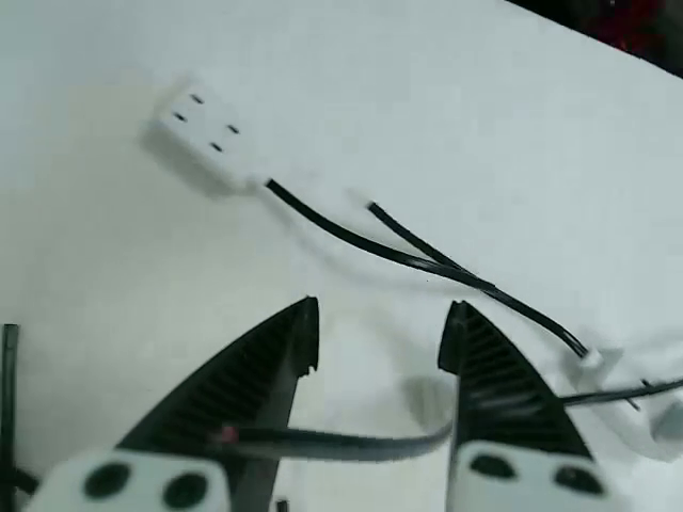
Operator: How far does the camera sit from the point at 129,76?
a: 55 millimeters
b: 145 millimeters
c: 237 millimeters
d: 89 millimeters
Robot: c
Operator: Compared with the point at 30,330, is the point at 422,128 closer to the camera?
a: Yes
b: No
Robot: b
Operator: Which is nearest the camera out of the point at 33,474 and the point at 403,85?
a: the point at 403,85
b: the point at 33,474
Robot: b
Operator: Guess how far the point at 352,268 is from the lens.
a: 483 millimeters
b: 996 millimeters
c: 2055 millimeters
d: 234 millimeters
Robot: d
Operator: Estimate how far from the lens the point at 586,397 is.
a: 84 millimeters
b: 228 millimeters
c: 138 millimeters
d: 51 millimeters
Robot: b
